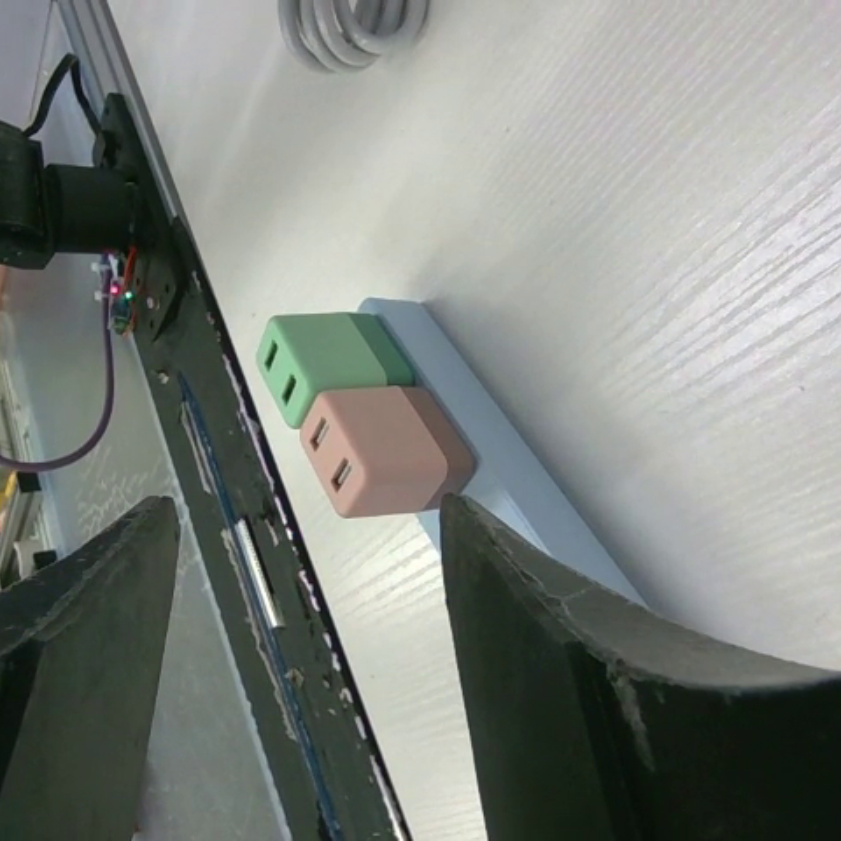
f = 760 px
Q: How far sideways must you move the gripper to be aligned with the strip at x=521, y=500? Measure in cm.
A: right: 6.9cm
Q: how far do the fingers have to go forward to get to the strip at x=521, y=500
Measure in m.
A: around 0.055m
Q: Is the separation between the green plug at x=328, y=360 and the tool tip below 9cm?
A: no
